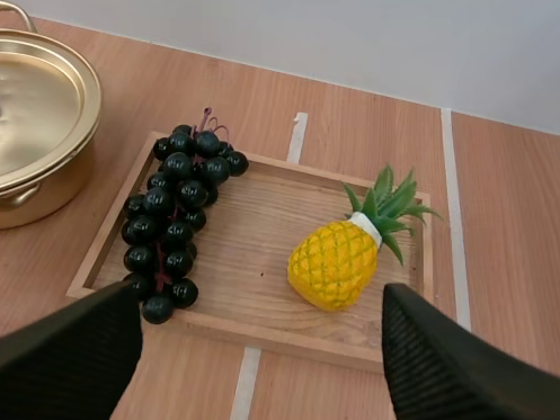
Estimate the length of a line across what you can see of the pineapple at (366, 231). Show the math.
True size: about 12.6 cm
Opposite edges: (313, 303), (412, 172)
Size in the image = sqrt((412 - 313)^2 + (303 - 172)^2) = 164 px
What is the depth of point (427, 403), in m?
0.082
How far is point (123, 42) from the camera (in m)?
0.498
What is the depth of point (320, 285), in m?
0.298
